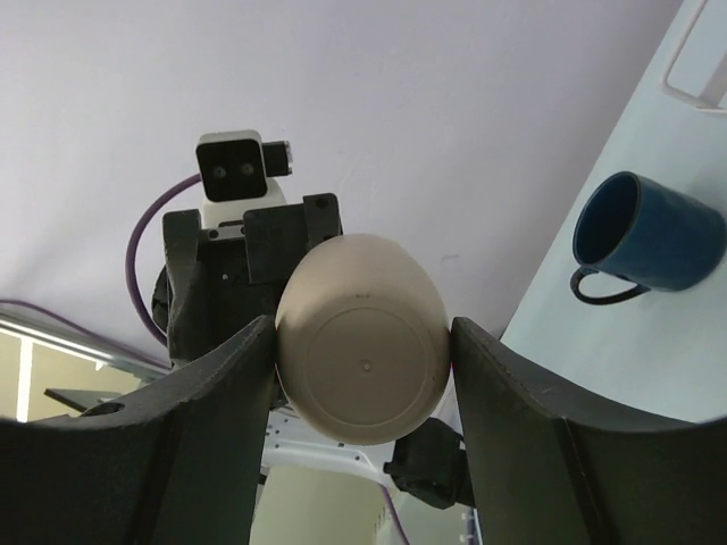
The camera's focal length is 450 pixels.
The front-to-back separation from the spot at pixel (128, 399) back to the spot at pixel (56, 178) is 0.662 metres.
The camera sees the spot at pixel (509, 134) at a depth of 0.677 metres.
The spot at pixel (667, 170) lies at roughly 0.458 metres from the camera.
